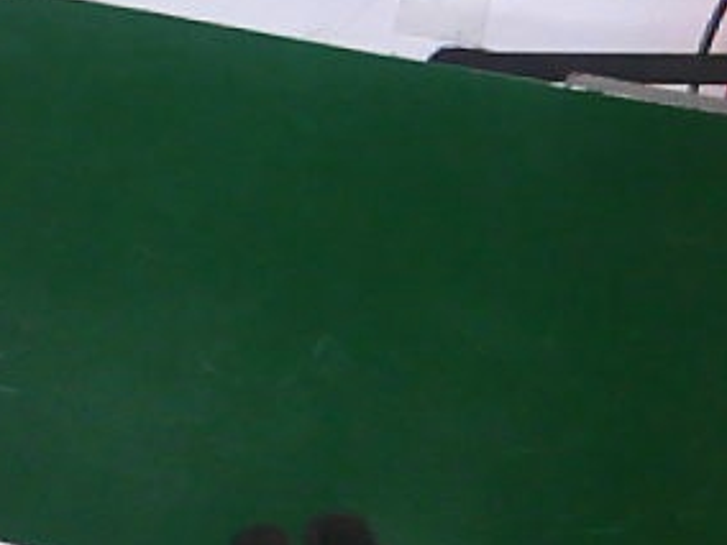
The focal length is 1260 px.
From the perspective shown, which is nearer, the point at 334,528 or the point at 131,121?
the point at 334,528

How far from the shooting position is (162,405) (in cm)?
29.3

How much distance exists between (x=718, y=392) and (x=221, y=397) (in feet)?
0.376

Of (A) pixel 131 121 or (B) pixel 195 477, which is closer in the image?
(B) pixel 195 477

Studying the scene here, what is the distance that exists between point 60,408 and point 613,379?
129 mm

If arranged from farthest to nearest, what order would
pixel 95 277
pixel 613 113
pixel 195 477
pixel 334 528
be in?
1. pixel 613 113
2. pixel 95 277
3. pixel 195 477
4. pixel 334 528

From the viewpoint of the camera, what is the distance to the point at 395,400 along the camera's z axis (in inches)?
11.57

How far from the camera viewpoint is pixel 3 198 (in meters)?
0.316

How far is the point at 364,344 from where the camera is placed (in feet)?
0.985

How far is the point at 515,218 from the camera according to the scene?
0.315 meters

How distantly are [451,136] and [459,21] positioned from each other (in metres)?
0.113

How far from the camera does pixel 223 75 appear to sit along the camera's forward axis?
1.091ft

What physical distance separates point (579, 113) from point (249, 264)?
0.094m

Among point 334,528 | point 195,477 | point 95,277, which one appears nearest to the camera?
point 334,528

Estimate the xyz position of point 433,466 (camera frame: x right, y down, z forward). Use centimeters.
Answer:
(1.6, 4.4, 28.7)

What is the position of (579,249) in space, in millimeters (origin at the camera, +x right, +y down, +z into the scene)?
(53, -6, 311)

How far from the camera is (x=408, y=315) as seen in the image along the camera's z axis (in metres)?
0.303

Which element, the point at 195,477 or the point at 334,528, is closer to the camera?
the point at 334,528

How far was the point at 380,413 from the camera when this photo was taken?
0.293 m

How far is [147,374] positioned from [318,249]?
5.2 centimetres

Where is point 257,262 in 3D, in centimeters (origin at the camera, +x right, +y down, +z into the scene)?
(-2.6, -0.3, 30.9)

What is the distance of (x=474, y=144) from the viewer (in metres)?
0.324

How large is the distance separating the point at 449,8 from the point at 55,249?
0.586 ft
